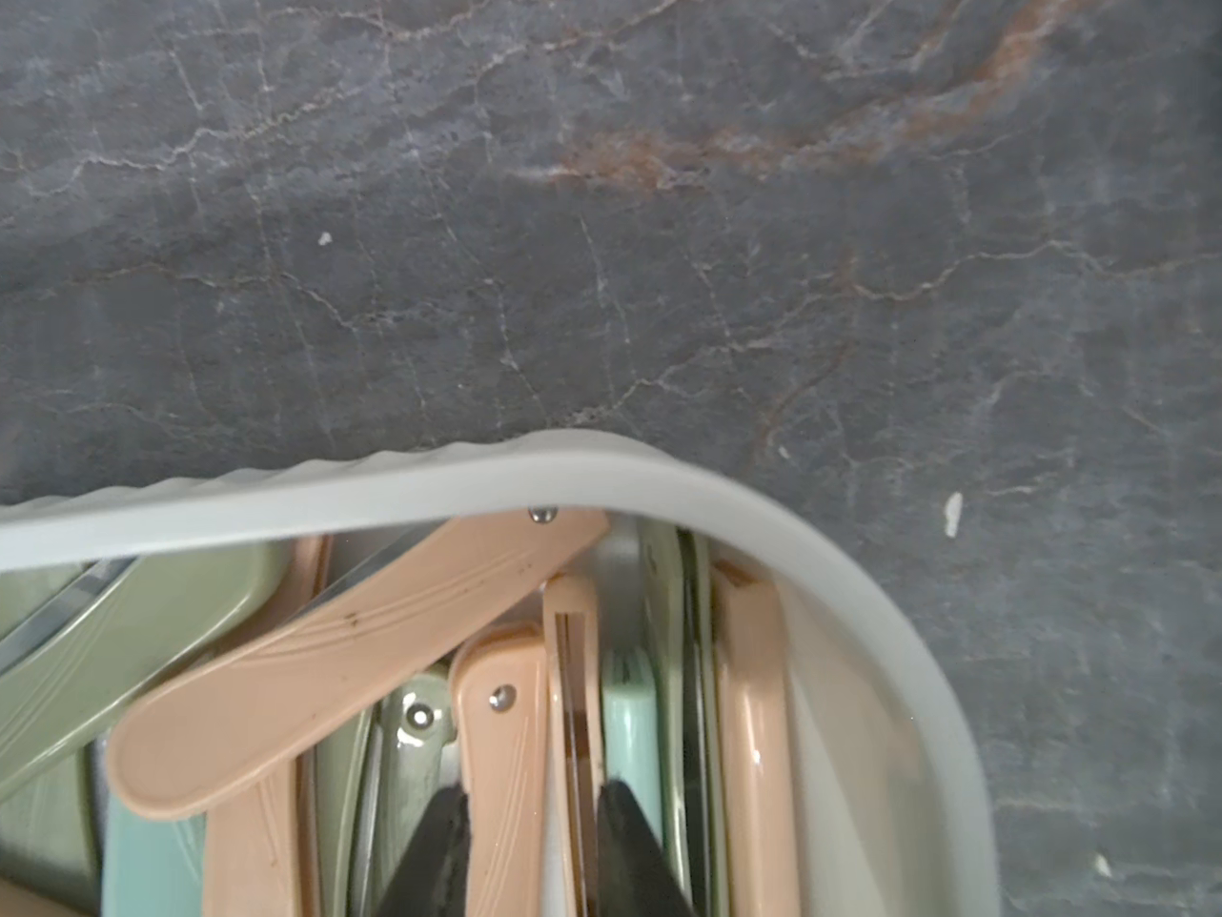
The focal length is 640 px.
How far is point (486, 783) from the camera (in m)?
0.129
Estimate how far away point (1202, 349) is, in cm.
12.6
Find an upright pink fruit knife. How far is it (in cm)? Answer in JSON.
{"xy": [502, 752], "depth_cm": 12.8}
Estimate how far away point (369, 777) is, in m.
0.134
